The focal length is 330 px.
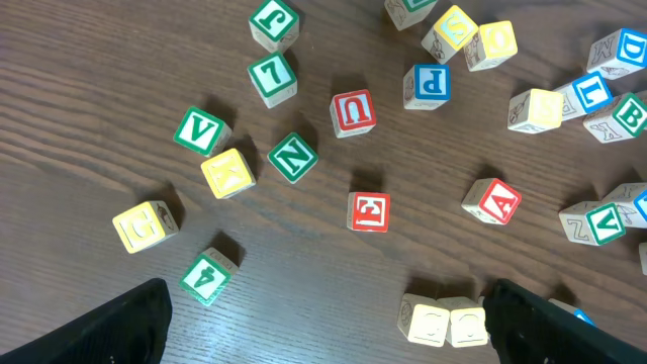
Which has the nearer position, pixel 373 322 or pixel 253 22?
pixel 253 22

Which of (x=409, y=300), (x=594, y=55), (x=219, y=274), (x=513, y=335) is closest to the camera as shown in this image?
(x=513, y=335)

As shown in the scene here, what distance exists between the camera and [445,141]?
299 millimetres

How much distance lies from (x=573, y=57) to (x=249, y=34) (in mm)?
309

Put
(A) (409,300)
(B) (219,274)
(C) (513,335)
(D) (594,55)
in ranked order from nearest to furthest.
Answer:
(C) (513,335) → (B) (219,274) → (A) (409,300) → (D) (594,55)

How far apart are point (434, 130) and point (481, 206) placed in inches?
3.11

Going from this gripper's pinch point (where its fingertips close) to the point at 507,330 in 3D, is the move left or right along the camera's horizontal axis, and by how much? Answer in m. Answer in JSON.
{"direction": "right", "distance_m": 0.049}

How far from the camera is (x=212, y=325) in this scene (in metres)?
0.273

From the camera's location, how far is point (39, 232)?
265 mm

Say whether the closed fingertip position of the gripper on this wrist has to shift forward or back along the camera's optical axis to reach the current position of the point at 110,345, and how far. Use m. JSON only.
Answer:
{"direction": "back", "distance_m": 0.025}

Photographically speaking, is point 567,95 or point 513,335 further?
point 567,95

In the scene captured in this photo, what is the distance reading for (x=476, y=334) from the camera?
262 millimetres

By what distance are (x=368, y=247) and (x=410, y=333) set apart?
0.075 metres

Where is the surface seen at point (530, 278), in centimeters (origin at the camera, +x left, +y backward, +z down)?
(-18.8, -29.9, 8.8)

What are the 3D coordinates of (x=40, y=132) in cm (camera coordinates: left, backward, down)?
(23.6, -27.0, -4.1)

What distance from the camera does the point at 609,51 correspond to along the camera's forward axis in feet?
0.968

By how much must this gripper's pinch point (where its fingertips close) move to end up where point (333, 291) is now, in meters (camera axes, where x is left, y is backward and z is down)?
(-0.007, -0.188, 0.061)

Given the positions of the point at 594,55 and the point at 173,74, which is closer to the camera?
the point at 173,74

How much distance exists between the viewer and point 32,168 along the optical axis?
267mm

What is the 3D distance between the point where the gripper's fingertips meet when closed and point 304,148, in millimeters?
174

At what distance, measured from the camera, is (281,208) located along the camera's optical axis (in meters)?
0.283

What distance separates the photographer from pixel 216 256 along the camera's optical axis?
0.260 metres

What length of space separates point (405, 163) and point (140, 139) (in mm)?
230

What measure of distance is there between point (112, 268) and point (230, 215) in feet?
0.345

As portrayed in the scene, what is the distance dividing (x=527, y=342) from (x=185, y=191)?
261mm

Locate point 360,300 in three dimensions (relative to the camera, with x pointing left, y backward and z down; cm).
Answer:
(-3.0, -28.5, 10.3)

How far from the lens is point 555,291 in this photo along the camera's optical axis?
0.301 m
